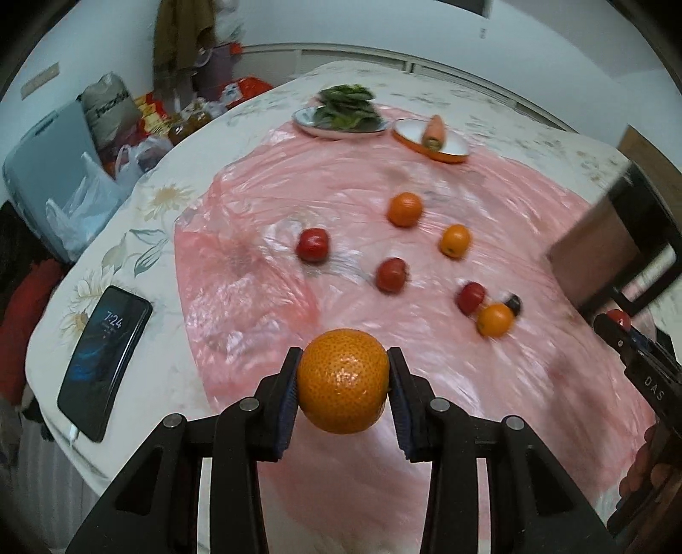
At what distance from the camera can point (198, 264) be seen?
0.24 meters

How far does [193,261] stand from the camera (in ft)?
0.78

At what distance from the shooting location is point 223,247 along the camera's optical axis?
251mm

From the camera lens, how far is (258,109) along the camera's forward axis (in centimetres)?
51.2

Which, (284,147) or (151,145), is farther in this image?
(151,145)

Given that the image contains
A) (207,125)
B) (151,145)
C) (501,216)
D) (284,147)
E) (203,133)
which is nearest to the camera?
(501,216)

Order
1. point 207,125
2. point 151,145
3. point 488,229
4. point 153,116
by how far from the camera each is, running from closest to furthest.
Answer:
point 488,229 < point 207,125 < point 151,145 < point 153,116

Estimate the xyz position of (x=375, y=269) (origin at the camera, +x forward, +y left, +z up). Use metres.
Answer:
(0.263, -0.034, 0.018)

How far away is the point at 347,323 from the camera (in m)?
0.23

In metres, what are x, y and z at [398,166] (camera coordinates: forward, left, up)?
(0.371, -0.088, 0.188)

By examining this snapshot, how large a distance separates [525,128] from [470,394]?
1225 mm

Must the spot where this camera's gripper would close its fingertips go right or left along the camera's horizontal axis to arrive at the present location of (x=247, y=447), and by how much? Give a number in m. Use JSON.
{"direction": "left", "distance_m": 0.026}

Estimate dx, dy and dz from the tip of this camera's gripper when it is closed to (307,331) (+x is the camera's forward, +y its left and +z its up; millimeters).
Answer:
(84, 28, -2)

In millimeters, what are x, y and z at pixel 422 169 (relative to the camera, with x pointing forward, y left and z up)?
(381, -130, 191)

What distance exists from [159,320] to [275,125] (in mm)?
436

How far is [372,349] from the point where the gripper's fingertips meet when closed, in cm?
3.6

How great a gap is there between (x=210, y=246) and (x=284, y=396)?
0.727 feet

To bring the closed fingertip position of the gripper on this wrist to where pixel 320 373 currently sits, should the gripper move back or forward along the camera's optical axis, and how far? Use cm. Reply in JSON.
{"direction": "back", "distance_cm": 3.9}

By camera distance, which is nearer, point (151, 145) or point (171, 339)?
point (171, 339)

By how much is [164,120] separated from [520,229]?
180.7cm

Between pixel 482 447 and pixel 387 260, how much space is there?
20.3 cm

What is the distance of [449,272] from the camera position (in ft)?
0.91

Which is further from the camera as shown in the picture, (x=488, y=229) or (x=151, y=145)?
(x=151, y=145)

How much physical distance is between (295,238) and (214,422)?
0.22 meters

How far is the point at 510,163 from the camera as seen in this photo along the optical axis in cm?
48.0

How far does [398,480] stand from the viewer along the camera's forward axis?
146 millimetres

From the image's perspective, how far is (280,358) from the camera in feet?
0.65
